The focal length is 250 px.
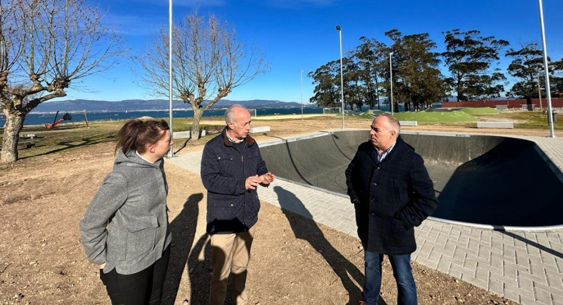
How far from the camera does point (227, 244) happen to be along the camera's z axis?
2.51m

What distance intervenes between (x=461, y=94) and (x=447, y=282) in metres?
57.6

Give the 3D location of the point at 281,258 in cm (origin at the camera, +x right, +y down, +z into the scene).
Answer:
(0, 162, 382)

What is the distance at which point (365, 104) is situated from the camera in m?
60.2

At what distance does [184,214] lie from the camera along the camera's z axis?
5488 millimetres

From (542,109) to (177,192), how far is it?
166 feet

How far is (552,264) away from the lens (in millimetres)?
3299

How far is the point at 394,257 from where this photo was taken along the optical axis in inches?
92.4

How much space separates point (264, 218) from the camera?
5156mm

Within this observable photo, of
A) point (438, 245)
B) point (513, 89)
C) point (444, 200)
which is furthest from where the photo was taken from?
point (513, 89)

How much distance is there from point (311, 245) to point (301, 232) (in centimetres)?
44

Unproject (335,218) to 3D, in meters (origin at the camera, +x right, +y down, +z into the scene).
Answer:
(1.09, 1.34, 5.06)

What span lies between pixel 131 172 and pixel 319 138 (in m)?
13.8

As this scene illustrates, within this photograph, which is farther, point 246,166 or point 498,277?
point 498,277

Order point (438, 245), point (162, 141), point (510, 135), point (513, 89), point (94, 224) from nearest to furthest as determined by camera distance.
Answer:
point (94, 224), point (162, 141), point (438, 245), point (510, 135), point (513, 89)

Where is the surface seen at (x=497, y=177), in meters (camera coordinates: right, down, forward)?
(8.69, 1.01, 10.11)

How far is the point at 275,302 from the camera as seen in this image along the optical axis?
2939 mm

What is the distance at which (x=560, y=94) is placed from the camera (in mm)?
45281

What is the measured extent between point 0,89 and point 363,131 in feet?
58.1

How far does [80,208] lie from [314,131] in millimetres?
15670

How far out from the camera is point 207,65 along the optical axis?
14852 millimetres

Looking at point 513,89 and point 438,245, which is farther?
point 513,89

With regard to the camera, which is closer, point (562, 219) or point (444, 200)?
point (562, 219)
